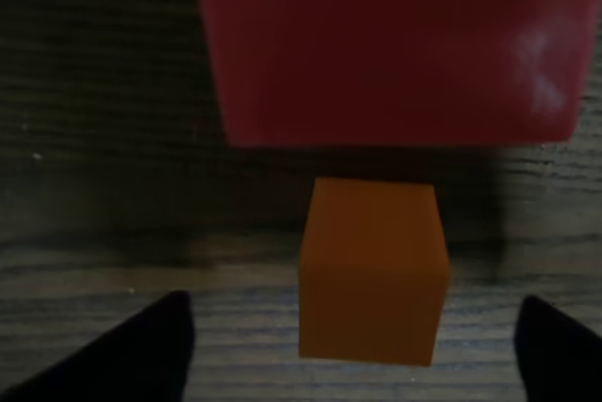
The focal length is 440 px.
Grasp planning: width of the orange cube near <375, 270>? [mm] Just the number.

25

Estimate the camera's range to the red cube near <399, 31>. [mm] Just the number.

57

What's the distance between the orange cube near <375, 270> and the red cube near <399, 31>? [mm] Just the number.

38

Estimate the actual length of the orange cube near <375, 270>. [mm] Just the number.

35

